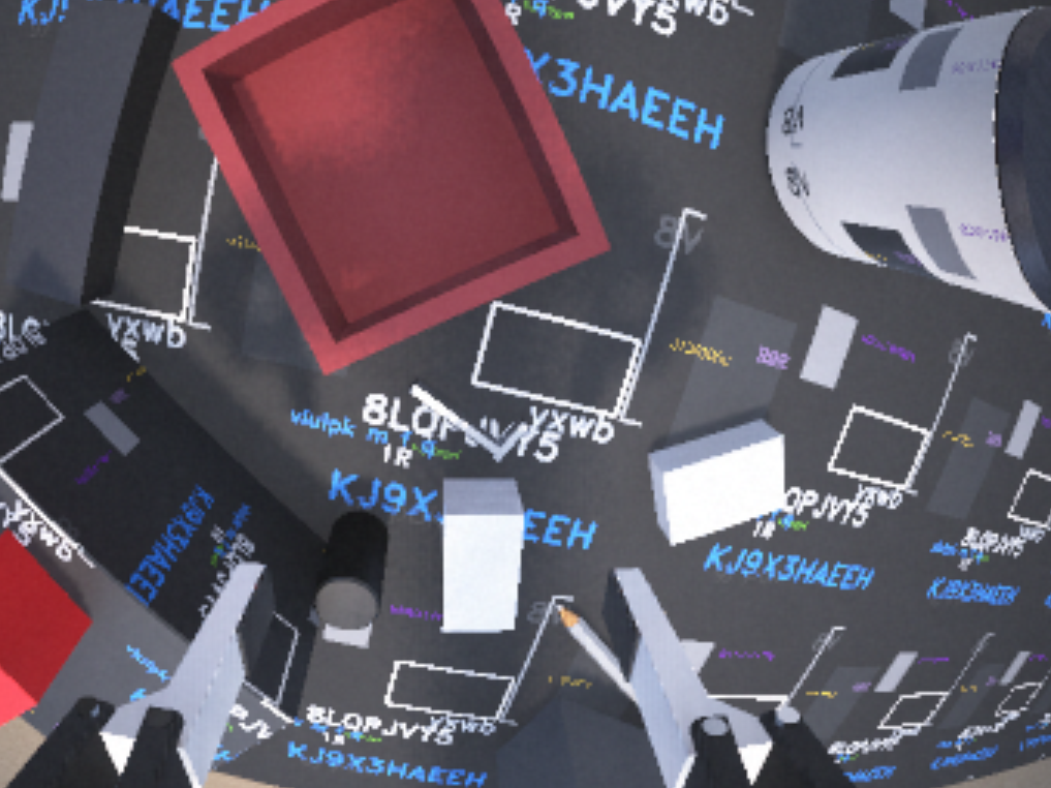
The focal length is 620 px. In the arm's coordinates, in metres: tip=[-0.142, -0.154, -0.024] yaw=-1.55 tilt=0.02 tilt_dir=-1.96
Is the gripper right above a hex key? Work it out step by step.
Hex key: pixel (469, 426)
Spot straight below the gripper: (437, 465)
Gap right in the picture ≈ 0.010 m
Gap up in the picture ≈ 0.017 m
Picture right, in the arm's axes = (cos(yaw), sin(yaw)) = (cos(-1.55), sin(-1.55)) = (0.021, -1.000)
Picture up, in the arm's axes = (-sin(yaw), cos(yaw)) = (1.000, 0.021)
Move = gap right × picture right + gap up × picture up = 0.010 × (0.021, -1.000) + 0.017 × (1.000, 0.021) = (0.017, -0.010) m
New position = tip + move = (-0.142, -0.154) + (0.017, -0.010) = (-0.125, -0.164) m
Distance to move = √(0.017² + (-0.010)²) = 0.01972 m
Lined up (within 0.02 m)? 0.01972 < 0.02, so yes
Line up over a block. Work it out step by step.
Block: pixel (482, 553)
Spot straight below the gripper: (437, 465)
Gap right in the picture ≈ 0.015 m
Gap up in the picture ≈ -0.019 m
Picture right, in the arm's axes = (cos(yaw), sin(yaw)) = (cos(-1.55), sin(-1.55)) = (0.021, -1.000)
Picture up, in the arm's axes = (-sin(yaw), cos(yaw)) = (1.000, 0.021)
Move = gap right × picture right + gap up × picture up = 0.015 × (0.021, -1.000) + (-0.019) × (1.000, 0.021) = (-0.019, -0.015) m
New position = tip + move = (-0.142, -0.154) + (-0.019, -0.015) = (-0.161, -0.169) m
Distance to move = √((-0.019)² + (-0.015)²) = 0.024 m
Lined up already (within 0.02 m)? 0.024 ≥ 0.02, so no
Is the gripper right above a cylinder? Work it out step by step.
Cylinder: pixel (351, 572)
Spot straight below the gripper: (437, 465)
Gap right in the picture ≈ -0.026 m
Gap up in the picture ≈ -0.017 m
Picture right, in the arm's axes = (cos(yaw), sin(yaw)) = (cos(-1.55), sin(-1.55)) = (0.021, -1.000)
Picture up, in the arm's axes = (-sin(yaw), cos(yaw)) = (1.000, 0.021)
Move = gap right × picture right + gap up × picture up = -0.026 × (0.021, -1.000) + (-0.017) × (1.000, 0.021) = (-0.018, 0.026) m
New position = tip + move = (-0.142, -0.154) + (-0.018, 0.026) = (-0.160, -0.128) m
Distance to move = √((-0.018)² + 0.026²) = 0.032 m
Lined up (within 0.02 m)? 0.032 ≥ 0.02, so no
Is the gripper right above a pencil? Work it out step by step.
Pencil: pixel (596, 649)
Spot straight below the gripper: (437, 465)
Gap right in the picture ≈ 0.066 m
Gap up in the picture ≈ -0.080 m
Picture right, in the arm's axes = (cos(yaw), sin(yaw)) = (cos(-1.55), sin(-1.55)) = (0.021, -1.000)
Picture up, in the arm's axes = (-sin(yaw), cos(yaw)) = (1.000, 0.021)
Move = gap right × picture right + gap up × picture up = 0.066 × (0.021, -1.000) + (-0.080) × (1.000, 0.021) = (-0.079, -0.068) m
New position = tip + move = (-0.142, -0.154) + (-0.079, -0.068) = (-0.221, -0.222) m
Distance to move = √((-0.079)² + (-0.068)²) = 0.104 m
Lined up (within 0.02 m)? 0.104 ≥ 0.02, so no
